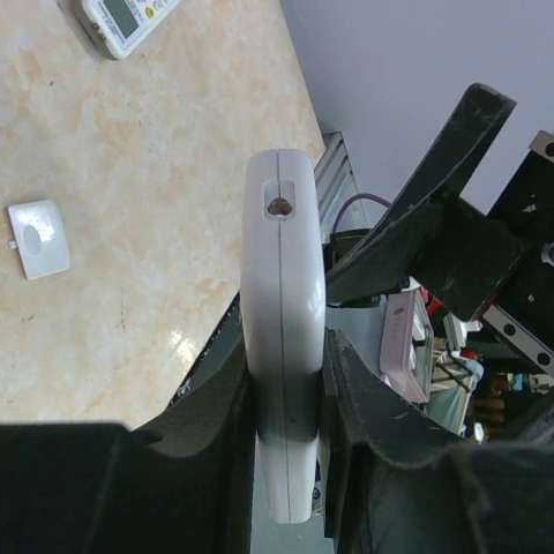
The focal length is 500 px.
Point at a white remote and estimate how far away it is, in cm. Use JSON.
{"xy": [283, 278], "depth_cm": 10.0}
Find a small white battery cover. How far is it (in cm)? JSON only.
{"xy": [39, 239], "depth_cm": 33.0}
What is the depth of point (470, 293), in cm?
23.8
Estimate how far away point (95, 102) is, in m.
0.381
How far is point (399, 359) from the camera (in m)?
0.943
